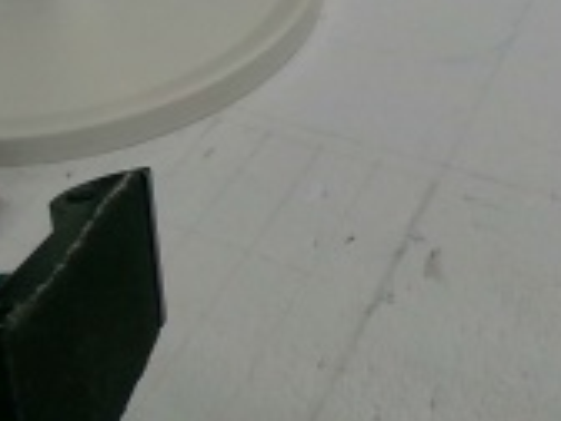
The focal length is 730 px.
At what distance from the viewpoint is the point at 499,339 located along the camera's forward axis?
0.598 feet

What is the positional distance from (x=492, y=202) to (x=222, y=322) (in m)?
0.088

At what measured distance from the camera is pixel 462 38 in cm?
27.5

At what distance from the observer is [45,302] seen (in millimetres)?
71

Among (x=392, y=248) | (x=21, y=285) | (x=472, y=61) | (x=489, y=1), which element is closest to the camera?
(x=21, y=285)

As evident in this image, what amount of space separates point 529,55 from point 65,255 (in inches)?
9.06

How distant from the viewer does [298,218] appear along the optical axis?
0.217 metres

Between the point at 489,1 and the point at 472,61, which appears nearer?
the point at 472,61

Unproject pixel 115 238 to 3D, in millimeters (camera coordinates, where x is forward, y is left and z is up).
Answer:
(88, 19, -3)

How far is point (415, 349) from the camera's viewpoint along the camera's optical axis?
7.19 inches

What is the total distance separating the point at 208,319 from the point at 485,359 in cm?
7.2

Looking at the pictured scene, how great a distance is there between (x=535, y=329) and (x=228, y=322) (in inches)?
3.14

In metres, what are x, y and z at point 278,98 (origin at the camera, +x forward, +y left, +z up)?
(0.257, 0.000, 0.040)

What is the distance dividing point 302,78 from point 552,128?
9.0cm

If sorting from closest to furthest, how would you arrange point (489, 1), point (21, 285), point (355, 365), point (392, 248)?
1. point (21, 285)
2. point (355, 365)
3. point (392, 248)
4. point (489, 1)

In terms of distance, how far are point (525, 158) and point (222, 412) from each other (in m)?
0.123

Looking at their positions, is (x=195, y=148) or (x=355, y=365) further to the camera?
(x=195, y=148)

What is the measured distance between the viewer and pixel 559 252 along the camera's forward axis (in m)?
0.200

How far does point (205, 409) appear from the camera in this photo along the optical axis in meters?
0.177

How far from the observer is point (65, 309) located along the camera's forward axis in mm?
75

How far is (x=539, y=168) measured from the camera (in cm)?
22.3

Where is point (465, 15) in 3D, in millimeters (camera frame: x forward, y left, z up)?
(286, -75, 79)
